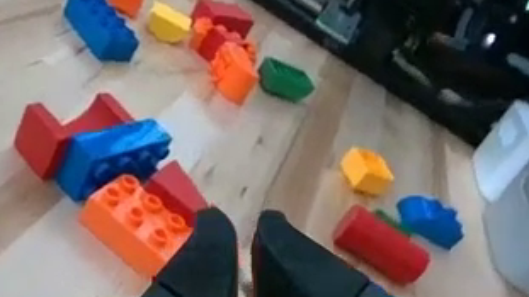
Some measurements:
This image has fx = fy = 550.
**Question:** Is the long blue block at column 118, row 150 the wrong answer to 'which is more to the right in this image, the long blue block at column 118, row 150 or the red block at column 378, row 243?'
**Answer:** yes

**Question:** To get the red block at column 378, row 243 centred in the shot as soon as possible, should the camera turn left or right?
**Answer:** right

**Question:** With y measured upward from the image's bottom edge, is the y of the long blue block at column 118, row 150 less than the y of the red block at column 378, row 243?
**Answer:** no

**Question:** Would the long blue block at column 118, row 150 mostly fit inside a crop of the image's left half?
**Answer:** yes

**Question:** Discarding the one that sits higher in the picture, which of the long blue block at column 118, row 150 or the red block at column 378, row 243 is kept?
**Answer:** the red block

